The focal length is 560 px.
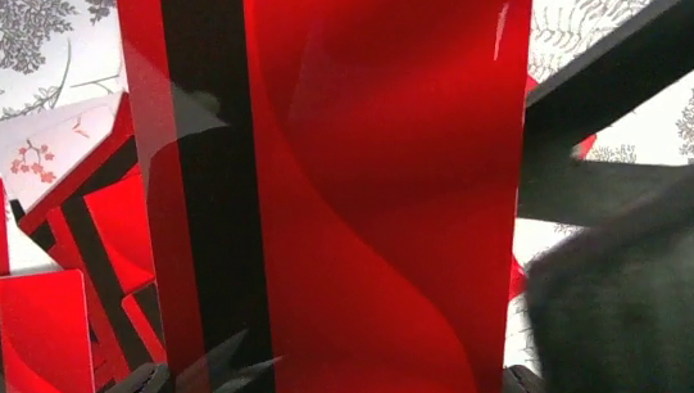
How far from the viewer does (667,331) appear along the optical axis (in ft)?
0.143

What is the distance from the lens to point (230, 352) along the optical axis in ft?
0.284

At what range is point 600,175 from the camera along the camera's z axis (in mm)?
89

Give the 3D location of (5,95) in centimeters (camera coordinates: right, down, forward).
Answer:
(-15.5, -4.6, 24.4)

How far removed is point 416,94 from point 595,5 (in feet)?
0.972

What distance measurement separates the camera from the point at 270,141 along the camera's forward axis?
75 mm

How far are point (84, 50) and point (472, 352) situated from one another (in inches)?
9.34

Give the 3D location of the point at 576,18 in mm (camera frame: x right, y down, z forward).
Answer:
(130, -100, 317)

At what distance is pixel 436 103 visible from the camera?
7.4 cm

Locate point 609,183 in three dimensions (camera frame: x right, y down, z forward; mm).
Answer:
(41, -2, 89)

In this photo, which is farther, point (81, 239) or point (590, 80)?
point (81, 239)

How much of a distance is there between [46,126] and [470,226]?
0.760 ft

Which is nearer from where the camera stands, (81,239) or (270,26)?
(270,26)

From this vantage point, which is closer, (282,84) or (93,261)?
(282,84)

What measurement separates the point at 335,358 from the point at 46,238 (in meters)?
0.206

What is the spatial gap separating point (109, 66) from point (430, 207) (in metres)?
0.225

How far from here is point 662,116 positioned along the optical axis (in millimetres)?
327

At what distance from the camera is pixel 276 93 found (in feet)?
0.239

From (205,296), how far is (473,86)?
0.049 metres

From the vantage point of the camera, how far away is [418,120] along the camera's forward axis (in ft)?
0.244

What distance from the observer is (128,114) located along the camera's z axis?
255 mm
